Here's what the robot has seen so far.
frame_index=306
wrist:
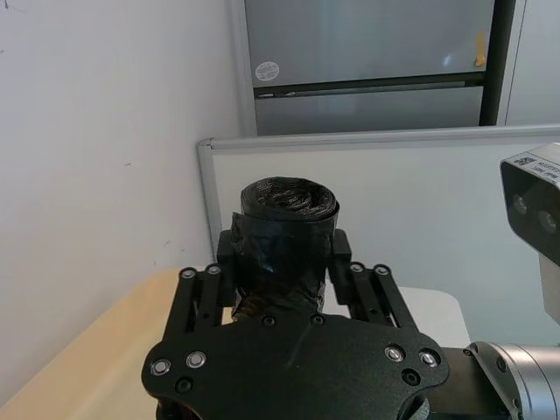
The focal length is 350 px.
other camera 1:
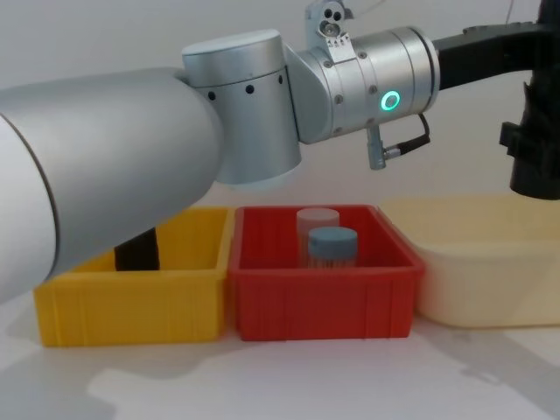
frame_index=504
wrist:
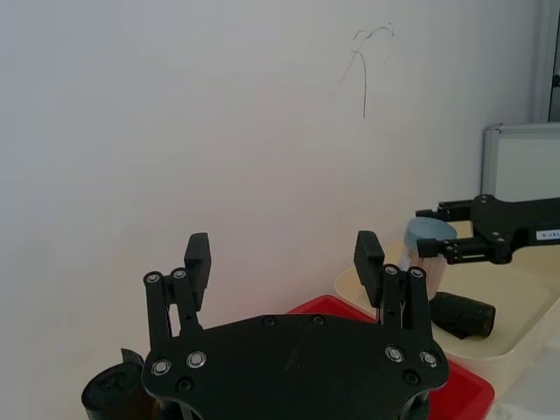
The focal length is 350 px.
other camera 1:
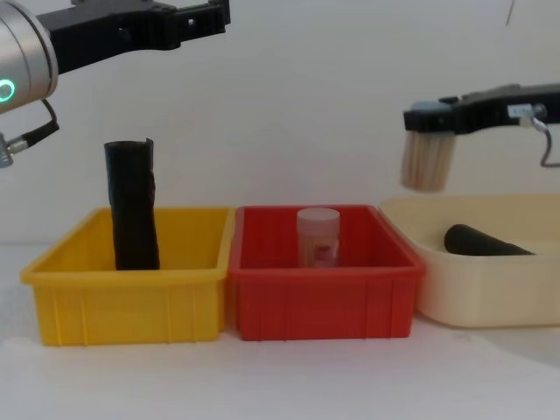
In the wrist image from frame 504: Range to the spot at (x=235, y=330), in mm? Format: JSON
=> {"result_mm": 109}
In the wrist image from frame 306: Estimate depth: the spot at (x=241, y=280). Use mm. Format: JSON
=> {"result_mm": 159}
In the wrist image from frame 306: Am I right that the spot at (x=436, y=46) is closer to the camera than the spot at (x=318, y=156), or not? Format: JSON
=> {"result": false}
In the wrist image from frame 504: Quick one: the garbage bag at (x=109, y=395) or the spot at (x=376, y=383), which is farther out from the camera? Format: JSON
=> {"result": "garbage bag at (x=109, y=395)"}
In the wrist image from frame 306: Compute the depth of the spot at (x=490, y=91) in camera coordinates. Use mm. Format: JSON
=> {"result_mm": 854}
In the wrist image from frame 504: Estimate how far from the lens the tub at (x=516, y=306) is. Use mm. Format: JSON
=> {"result_mm": 540}
